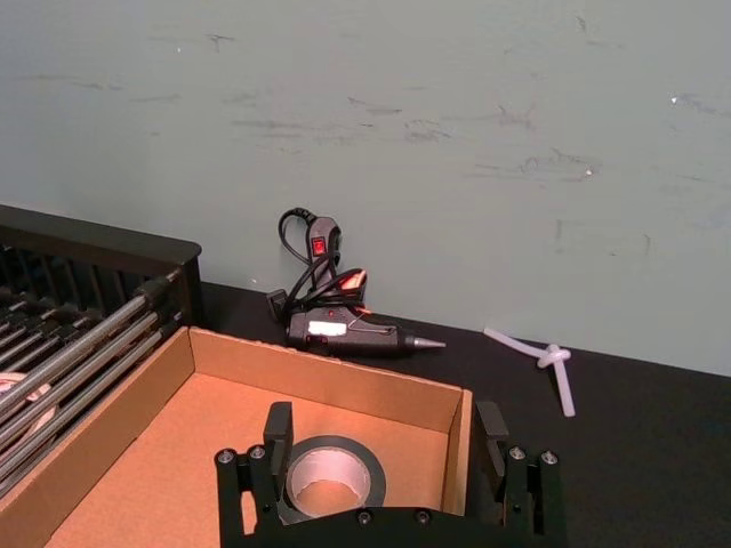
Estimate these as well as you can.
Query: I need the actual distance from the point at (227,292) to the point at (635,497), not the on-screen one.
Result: 36.0 cm
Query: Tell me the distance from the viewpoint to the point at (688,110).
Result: 27.9 cm
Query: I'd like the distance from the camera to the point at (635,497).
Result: 26.3 cm
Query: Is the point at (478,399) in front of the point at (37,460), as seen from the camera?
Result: Nope
